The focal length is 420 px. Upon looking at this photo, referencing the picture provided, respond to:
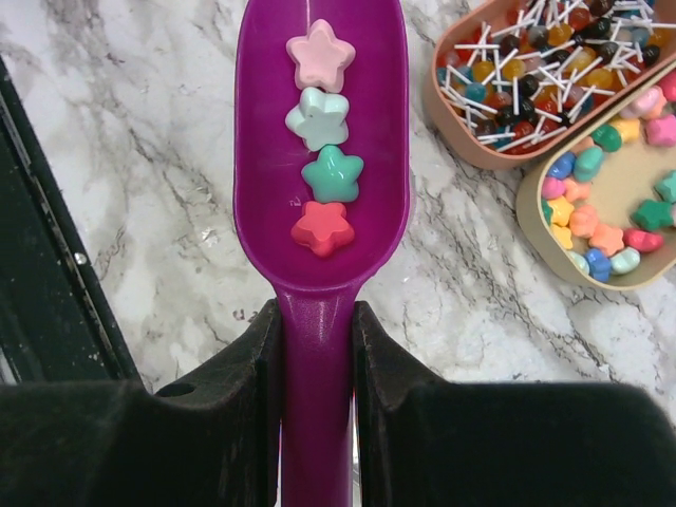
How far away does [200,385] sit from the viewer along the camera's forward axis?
0.250 ft

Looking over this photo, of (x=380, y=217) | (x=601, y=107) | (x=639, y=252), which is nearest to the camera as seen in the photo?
(x=380, y=217)

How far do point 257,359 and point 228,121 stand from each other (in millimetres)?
257

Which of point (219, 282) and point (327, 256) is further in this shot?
point (219, 282)

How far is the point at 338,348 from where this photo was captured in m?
0.128

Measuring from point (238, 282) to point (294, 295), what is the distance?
185mm

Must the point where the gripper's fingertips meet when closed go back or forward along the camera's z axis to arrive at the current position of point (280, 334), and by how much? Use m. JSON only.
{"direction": "back", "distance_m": 0.032}

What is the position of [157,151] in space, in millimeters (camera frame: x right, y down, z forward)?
(-137, -78, 307)

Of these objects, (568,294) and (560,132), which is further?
(568,294)

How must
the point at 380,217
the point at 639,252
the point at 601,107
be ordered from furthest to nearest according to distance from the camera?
1. the point at 639,252
2. the point at 601,107
3. the point at 380,217

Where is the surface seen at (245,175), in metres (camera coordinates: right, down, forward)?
(-0.034, -0.029, 0.148)

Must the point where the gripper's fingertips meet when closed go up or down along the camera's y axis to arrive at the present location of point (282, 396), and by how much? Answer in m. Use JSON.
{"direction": "down", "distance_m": 0.021}

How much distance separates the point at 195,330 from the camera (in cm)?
30.1

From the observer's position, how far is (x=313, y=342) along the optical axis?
127mm

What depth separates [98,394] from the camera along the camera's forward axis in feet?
0.120

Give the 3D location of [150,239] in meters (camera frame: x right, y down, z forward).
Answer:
(-0.141, -0.013, 0.304)

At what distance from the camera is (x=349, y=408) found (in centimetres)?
13.1

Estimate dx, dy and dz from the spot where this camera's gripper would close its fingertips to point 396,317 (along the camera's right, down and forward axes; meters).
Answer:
(0.046, 0.025, 0.154)

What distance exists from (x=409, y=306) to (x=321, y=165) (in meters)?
0.172

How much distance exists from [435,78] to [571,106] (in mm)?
102

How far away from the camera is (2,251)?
0.990 feet

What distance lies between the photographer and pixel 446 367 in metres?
0.301

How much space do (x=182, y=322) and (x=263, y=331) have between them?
21.5 centimetres

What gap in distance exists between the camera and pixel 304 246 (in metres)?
0.156

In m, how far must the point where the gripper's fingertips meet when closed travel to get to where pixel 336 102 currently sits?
0.075

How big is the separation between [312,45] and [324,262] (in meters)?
0.076

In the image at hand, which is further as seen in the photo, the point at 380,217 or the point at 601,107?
the point at 601,107
